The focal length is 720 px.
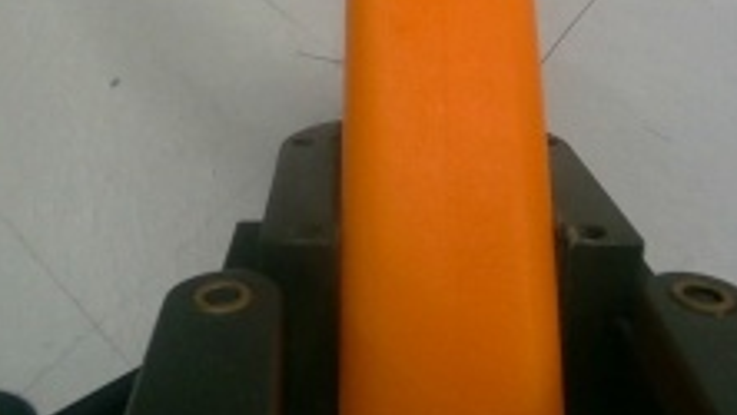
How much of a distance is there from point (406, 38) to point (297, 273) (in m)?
0.030

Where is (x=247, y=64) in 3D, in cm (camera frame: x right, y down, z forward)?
(-3.4, -4.0, 19.8)

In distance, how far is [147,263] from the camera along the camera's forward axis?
17.8 cm

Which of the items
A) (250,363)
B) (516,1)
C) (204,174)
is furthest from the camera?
(204,174)

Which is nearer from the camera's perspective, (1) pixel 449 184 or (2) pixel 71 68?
(1) pixel 449 184

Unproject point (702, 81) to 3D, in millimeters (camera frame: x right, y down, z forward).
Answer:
(89, -34, 191)

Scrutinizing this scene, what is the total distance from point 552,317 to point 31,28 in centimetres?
18.6

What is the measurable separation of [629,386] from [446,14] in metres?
0.045

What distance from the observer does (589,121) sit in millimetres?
188

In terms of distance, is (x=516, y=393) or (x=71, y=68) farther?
(x=71, y=68)

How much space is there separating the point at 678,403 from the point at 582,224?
2.3cm

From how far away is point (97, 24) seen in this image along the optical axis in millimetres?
204

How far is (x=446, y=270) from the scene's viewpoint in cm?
7.6

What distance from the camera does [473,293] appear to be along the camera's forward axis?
0.245ft

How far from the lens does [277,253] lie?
0.078 metres

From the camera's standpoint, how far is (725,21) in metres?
0.197

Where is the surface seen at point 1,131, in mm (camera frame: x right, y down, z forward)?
(-100, -21, 193)

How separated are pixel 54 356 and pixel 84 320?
10 millimetres

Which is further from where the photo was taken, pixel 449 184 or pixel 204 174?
pixel 204 174

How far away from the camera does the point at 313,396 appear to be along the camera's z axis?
80 mm

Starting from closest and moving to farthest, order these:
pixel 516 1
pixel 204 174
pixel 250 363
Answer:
pixel 250 363 → pixel 516 1 → pixel 204 174

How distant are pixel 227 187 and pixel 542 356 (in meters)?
0.125

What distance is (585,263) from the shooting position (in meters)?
0.078
